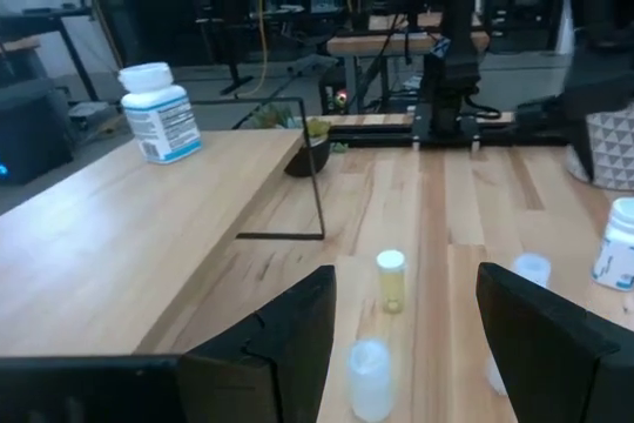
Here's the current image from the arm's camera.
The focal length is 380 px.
If the fingers spread to 100 millimeters, is the white medicine bottle at column 157, row 107 narrow enough for them?

yep

Which direction on screen, down or up, brings the white medicine bottle at column 157, row 107 to the small yellow bottle at column 392, row 264?

down

To reach the white medicine bottle at column 157, row 107, which way would the small yellow bottle at column 392, row 264 need to slide across the image, right or left?

left

